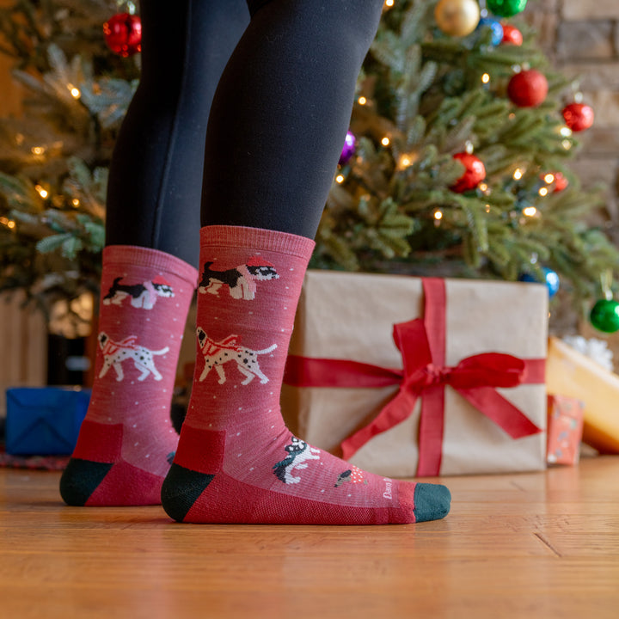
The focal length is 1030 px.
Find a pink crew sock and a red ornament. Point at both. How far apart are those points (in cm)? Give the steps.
Pink crew sock: pixel (249, 414), depth: about 86.2 cm
Red ornament: pixel (124, 33), depth: about 142.2 cm
Offset in the image plane: about 51.2 cm
Depth offset = 142.2 - 86.2 = 56.0 cm
Total distance = sqrt(offset in the image plane^2 + depth offset^2) = sqrt(51.2^2 + 56.0^2) = 75.9 cm
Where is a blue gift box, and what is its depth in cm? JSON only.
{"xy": [44, 419], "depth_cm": 135.1}
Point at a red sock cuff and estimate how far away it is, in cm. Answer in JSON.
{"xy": [256, 240], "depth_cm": 84.3}
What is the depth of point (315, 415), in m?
1.139
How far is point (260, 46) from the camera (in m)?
0.844
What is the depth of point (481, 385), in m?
1.170
